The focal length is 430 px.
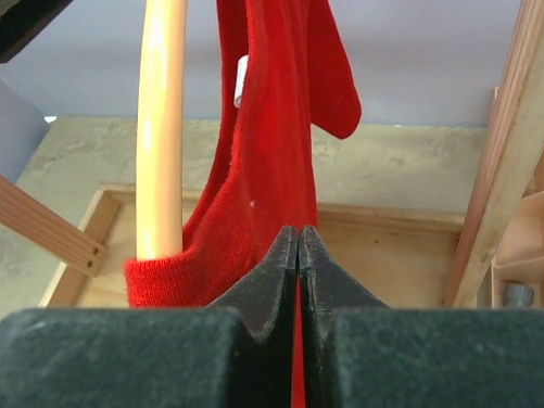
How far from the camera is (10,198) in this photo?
521mm

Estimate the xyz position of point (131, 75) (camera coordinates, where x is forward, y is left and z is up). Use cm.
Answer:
(74.4, 24.1, 22.3)

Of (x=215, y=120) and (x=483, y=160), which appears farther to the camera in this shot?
(x=215, y=120)

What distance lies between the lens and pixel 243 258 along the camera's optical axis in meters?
0.141

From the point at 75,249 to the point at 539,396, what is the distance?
2.194 feet

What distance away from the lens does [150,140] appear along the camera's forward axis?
11.1 centimetres

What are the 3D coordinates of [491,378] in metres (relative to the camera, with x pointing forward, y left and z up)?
(0.031, -0.016, -0.013)

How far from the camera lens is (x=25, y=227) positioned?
545mm

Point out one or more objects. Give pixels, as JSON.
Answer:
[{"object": "orange hanger", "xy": [162, 85]}]

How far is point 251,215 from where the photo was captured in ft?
0.500

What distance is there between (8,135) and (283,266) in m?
0.925

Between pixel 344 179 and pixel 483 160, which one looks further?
pixel 344 179

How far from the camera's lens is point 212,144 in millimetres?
752

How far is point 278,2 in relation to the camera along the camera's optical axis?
18.6 cm

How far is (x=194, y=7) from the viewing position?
584 millimetres

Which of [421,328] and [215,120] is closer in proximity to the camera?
[421,328]

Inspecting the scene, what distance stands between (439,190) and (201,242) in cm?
54.9
